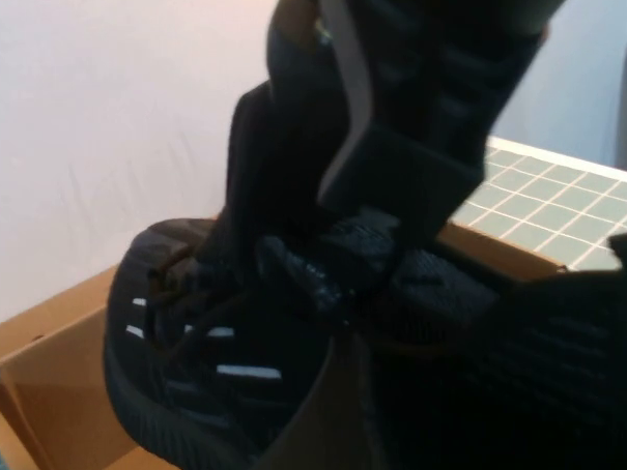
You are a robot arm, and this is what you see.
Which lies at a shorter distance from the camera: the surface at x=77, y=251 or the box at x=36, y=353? box at x=36, y=353
